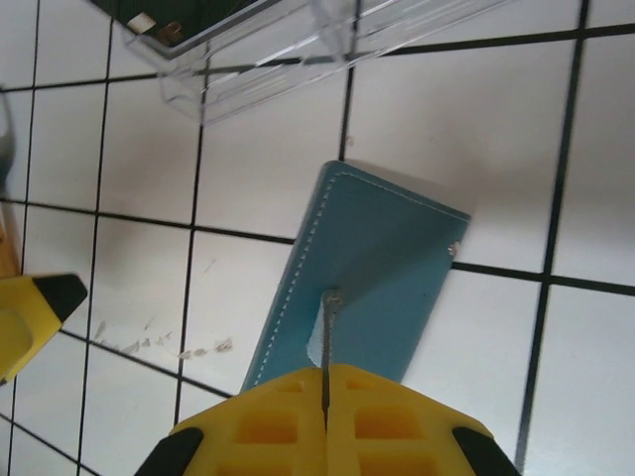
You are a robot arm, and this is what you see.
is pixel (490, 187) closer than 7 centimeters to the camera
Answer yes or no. No.
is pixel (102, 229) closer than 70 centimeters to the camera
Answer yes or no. Yes.
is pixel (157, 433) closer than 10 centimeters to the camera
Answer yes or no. No.
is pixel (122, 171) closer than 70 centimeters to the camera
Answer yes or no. Yes.
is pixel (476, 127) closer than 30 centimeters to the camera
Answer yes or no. Yes.
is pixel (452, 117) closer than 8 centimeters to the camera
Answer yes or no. No.
